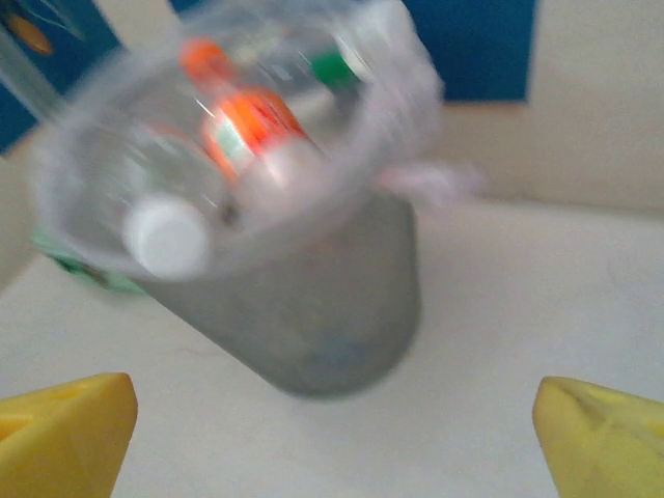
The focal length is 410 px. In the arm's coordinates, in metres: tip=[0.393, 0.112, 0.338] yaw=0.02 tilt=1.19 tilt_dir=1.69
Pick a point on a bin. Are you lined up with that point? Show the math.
Bin: at (301, 311)
Spot straight below the gripper: below the image
Offset right in the image ≈ -0.055 m
Offset up in the image ≈ 0.108 m
Image right, in the arm's axes = (cos(yaw), sin(yaw)) = (cos(0.02), sin(0.02)) = (1.000, 0.020)
Image up, in the arm's axes = (-sin(yaw), cos(yaw)) = (-0.020, 1.000)
Move = offset right × image right + offset up × image up = -0.055 × (1.000, 0.020) + 0.108 × (-0.020, 1.000) = (-0.057, 0.107) m
Goal = tip + move = (0.393, 0.112) + (-0.057, 0.107) = (0.336, 0.219) m
Distance to move = √((-0.057)² + 0.107²) = 0.121 m
Lined up (within 0.02 m)? 0.121 ≥ 0.02, so no
